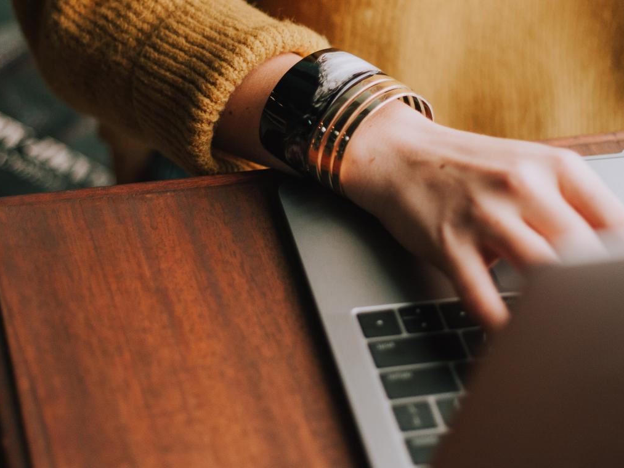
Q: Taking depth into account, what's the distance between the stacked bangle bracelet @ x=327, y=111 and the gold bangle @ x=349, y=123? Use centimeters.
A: 1.2 centimeters
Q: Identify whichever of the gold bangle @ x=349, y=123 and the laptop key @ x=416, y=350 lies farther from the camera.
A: The gold bangle
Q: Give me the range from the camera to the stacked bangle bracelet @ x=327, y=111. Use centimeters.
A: 52.5 centimeters
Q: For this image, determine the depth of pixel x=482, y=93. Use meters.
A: 0.739 meters
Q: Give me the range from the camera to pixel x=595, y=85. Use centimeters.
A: 74.8 centimeters
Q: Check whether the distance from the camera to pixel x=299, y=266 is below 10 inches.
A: No
